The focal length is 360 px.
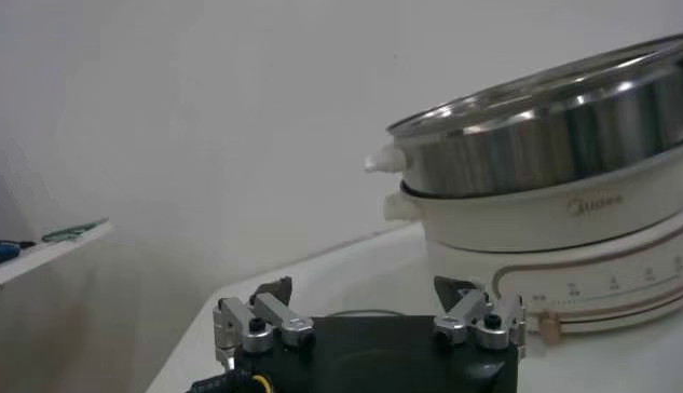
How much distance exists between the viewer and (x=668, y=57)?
0.248 metres

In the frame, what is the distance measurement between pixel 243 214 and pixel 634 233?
622 millimetres

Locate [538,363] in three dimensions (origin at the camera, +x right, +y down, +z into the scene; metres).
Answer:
(0.169, 0.143, 0.298)

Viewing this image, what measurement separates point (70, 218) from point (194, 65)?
0.404m

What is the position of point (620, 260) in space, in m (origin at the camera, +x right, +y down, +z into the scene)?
(0.222, 0.051, 0.276)

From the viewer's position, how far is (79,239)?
1.751 feet

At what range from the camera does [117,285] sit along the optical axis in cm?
74.7

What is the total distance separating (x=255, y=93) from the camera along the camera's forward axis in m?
0.679

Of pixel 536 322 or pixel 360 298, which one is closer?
pixel 536 322

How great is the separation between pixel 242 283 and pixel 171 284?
16.3 cm

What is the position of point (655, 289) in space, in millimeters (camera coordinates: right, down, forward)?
(255, 76, 281)

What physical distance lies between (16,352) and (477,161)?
1016 millimetres

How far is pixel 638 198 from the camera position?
26.7 cm

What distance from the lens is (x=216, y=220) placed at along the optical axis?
0.725 m

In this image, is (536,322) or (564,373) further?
(536,322)

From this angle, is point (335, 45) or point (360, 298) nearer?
point (360, 298)

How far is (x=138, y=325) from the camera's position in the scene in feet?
2.506

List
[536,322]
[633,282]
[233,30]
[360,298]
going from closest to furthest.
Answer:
[633,282]
[536,322]
[360,298]
[233,30]

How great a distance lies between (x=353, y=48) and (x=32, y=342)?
917 millimetres

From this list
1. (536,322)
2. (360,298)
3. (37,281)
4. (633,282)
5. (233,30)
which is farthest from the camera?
(37,281)

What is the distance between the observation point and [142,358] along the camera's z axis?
2.551ft

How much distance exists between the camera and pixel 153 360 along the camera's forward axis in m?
0.778
